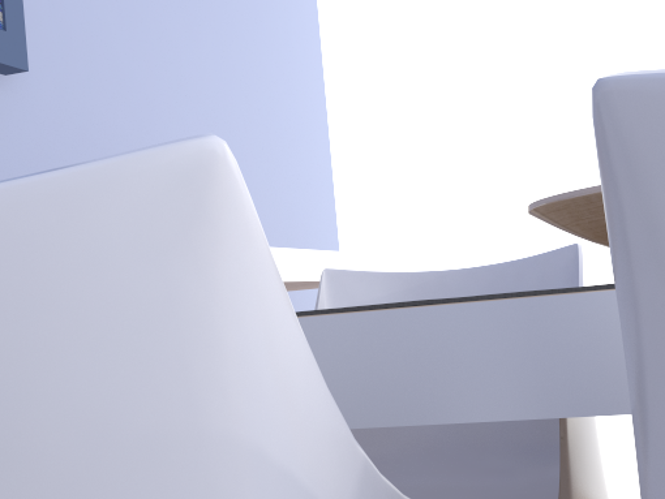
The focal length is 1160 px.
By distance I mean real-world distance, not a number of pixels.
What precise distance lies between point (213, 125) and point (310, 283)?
0.78 m

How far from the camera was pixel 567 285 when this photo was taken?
1.85 m

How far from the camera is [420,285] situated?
1.98 m

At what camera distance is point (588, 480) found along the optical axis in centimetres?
159

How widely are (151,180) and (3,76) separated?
1786mm

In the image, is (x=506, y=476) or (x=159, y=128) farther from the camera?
(x=159, y=128)

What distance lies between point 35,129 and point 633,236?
1.93 m

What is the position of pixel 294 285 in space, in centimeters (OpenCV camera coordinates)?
(-8, 8, 247)

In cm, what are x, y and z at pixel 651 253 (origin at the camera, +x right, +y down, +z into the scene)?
(11, 0, 39)

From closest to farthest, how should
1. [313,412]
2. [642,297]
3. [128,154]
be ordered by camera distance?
[642,297], [128,154], [313,412]

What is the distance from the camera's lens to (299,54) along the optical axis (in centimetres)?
371

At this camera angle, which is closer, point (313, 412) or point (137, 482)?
point (137, 482)

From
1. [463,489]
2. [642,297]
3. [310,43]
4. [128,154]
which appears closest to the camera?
[642,297]

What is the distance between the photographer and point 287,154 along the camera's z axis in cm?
351

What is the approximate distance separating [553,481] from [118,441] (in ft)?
4.63

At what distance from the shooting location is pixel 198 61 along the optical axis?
2952 mm

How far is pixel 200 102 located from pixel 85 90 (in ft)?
1.89

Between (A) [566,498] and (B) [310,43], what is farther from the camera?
(B) [310,43]

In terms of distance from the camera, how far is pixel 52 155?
7.35ft

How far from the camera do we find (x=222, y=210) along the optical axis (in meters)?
0.44

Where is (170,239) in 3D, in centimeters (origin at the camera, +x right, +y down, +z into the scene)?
(-6, 0, 43)

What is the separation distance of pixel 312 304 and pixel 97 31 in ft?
4.45

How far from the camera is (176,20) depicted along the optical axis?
2.85 metres
